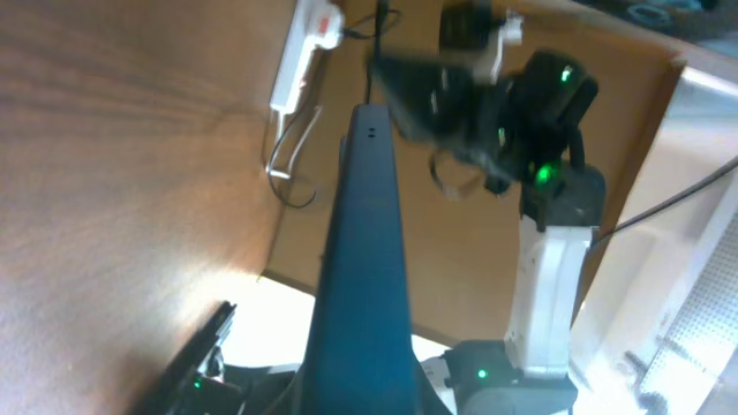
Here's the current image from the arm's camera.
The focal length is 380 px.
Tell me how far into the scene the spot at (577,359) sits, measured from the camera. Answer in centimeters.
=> I'd say 264.1 centimeters.
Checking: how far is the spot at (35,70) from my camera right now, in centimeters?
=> It's about 15.6 centimeters away.
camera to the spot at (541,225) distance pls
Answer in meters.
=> That's 0.379 meters.
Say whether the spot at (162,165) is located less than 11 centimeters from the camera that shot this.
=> no
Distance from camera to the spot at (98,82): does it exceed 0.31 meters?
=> no
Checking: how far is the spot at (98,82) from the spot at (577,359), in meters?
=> Somewhere around 3.147 meters.
